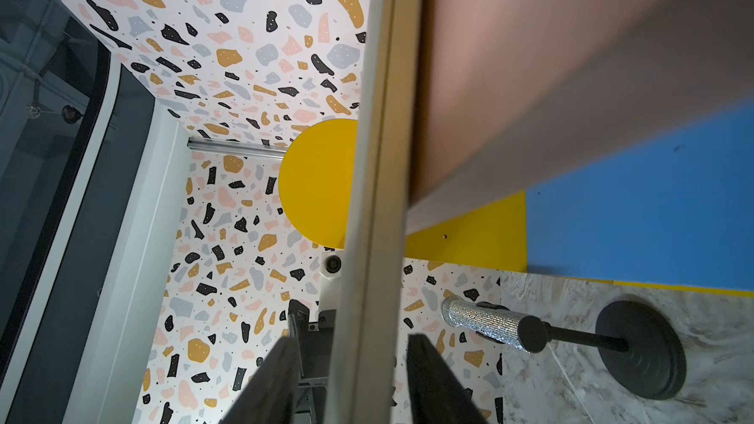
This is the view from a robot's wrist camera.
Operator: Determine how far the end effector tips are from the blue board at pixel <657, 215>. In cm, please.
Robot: 32.1 centimetres.
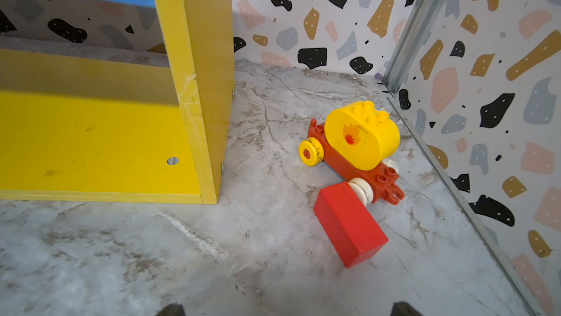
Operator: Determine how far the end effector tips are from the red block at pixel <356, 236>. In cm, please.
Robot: 8.5 centimetres.
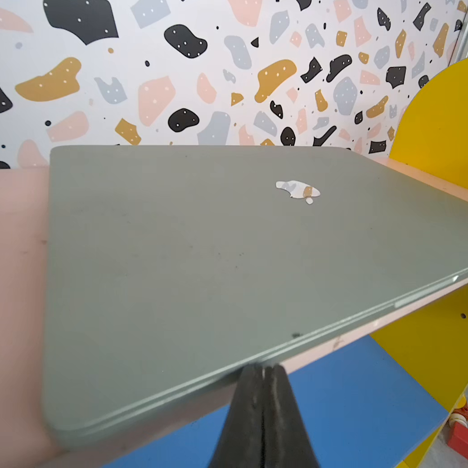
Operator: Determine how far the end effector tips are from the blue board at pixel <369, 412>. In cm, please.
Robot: 35.9 centimetres.
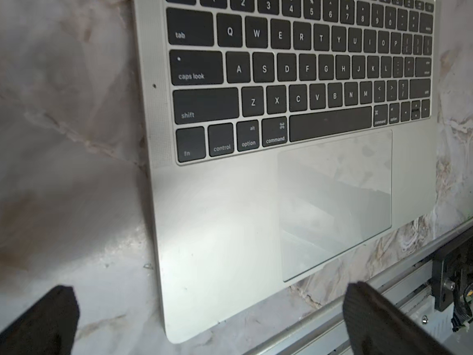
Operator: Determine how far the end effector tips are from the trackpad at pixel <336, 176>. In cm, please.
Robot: 15.4 centimetres.
